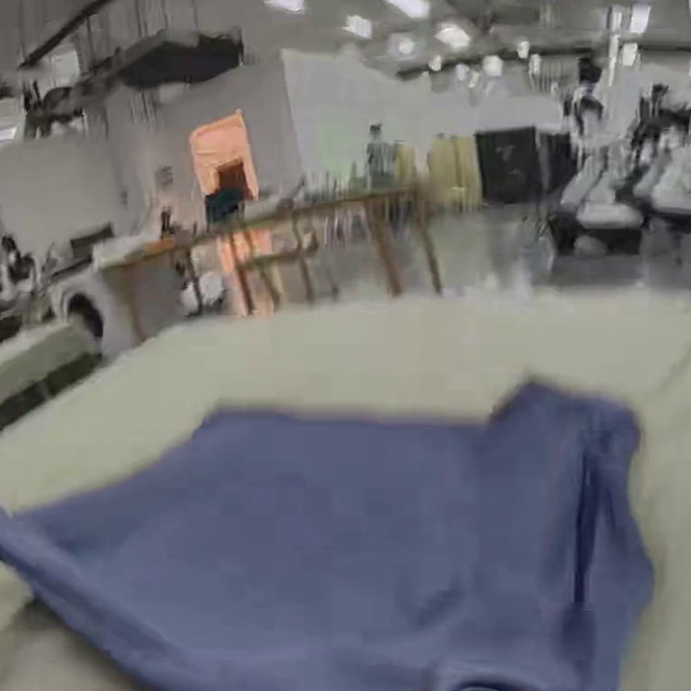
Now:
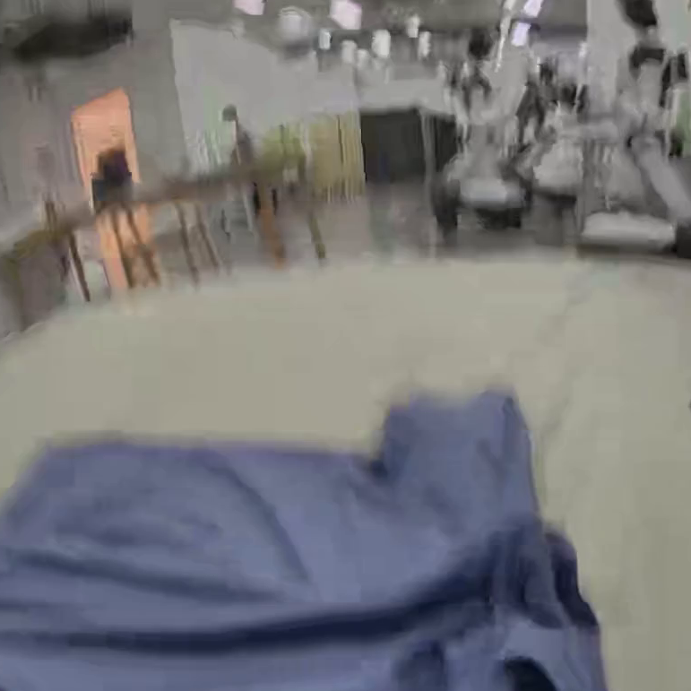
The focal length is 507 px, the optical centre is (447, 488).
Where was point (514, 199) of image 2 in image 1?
[632, 221]
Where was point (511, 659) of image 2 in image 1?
moved
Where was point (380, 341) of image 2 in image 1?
[483, 391]
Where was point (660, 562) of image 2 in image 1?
out of view
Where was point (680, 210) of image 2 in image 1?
out of view
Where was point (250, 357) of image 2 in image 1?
[348, 400]
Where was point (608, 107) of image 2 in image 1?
out of view
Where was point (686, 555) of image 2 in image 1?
out of view
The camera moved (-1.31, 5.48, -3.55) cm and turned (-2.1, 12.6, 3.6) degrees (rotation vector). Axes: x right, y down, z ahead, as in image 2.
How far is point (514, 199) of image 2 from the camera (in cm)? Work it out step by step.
Same point in image 1: (632, 221)
Lens distortion: too large to triangulate
Depth ~ 336.0 cm
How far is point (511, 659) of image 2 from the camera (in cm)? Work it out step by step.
Same point in image 1: it moved, so can't triangulate
Depth ~ 26.6 cm
